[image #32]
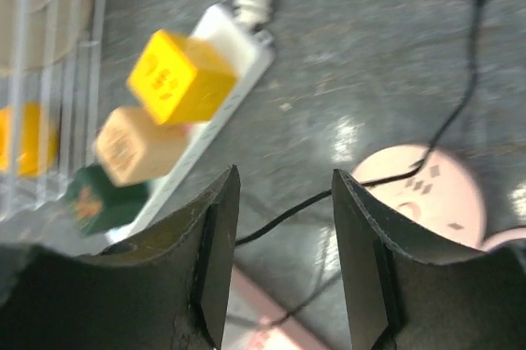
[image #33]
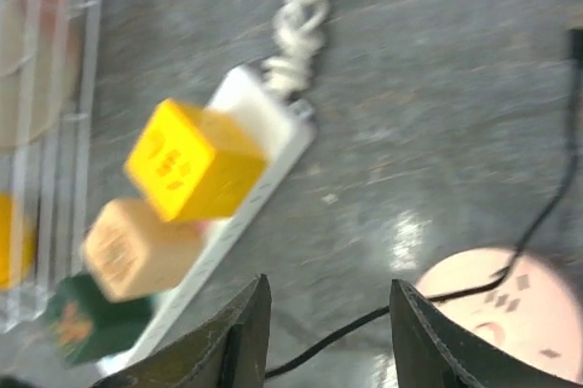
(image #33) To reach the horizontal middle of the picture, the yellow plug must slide right.
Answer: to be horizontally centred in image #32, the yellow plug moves right.
